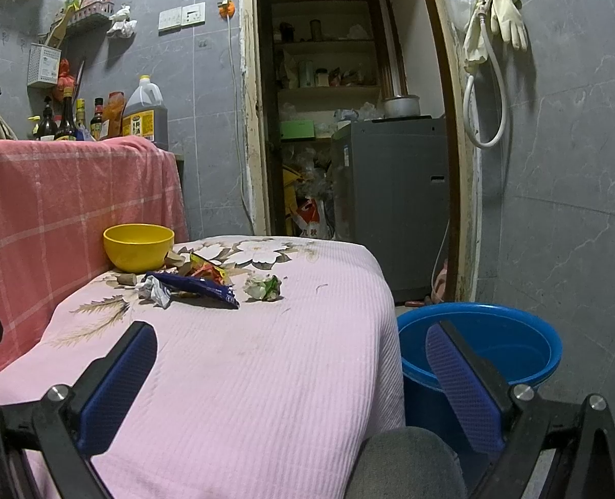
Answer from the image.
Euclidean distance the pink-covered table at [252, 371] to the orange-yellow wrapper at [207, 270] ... 16 centimetres
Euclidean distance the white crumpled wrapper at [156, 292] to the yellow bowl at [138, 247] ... 18 centimetres
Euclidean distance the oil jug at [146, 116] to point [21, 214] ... 54 centimetres
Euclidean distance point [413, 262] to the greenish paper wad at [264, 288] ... 114 centimetres
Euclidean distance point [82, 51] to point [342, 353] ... 131 centimetres
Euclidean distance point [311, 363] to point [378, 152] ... 115 centimetres
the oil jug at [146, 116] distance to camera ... 72 centimetres
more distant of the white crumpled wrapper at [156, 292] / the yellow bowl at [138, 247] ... The yellow bowl
